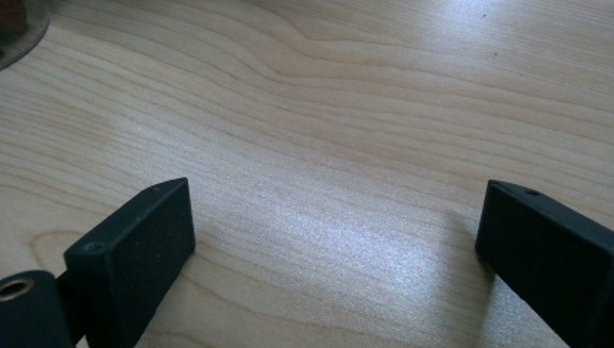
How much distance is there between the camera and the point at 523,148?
5.96 inches

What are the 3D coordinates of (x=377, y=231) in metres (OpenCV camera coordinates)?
(0.029, 0.023, 0.131)

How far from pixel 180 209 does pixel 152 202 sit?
0.034ft

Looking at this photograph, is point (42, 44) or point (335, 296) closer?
point (335, 296)

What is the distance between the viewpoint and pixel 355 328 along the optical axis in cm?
11.4

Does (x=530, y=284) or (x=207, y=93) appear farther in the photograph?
(x=207, y=93)

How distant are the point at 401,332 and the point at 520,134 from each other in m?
0.113

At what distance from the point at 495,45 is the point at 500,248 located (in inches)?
5.73

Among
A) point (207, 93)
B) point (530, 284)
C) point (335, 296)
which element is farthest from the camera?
point (207, 93)

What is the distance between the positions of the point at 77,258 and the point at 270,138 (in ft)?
0.339

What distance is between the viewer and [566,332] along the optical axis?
2.79 inches

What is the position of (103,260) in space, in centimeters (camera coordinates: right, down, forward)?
(-3.7, 1.5, 5.7)

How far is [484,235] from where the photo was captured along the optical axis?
9.6 centimetres

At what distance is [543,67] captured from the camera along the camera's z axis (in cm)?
17.7

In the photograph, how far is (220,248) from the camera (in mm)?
127

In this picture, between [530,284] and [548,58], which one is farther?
[548,58]

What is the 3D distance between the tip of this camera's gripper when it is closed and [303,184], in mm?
30

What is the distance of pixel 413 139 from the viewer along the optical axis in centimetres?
15.2

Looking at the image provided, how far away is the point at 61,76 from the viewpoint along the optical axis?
0.167 metres

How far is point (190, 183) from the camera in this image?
0.140m

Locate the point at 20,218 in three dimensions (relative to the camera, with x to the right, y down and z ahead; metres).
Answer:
(-0.119, 0.018, 0.131)

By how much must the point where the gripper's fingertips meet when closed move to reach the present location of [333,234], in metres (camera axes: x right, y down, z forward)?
(0.002, 0.018, 0.018)

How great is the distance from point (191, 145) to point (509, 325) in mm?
149

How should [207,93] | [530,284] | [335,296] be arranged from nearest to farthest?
[530,284] < [335,296] < [207,93]

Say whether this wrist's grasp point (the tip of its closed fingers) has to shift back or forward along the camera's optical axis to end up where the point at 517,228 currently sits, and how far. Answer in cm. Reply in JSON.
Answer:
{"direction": "back", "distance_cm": 2.9}

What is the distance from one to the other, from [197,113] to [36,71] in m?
0.094

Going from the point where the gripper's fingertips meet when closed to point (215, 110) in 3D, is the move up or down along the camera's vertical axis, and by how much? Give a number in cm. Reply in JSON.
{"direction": "up", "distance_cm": 3.9}
